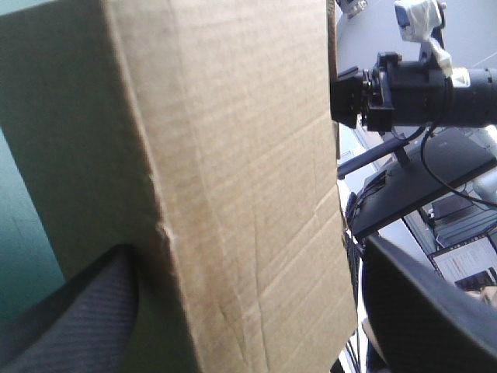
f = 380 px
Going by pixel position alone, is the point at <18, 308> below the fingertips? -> yes
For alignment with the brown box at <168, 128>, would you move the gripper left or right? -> left
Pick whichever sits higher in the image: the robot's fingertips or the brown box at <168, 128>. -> the brown box at <168, 128>
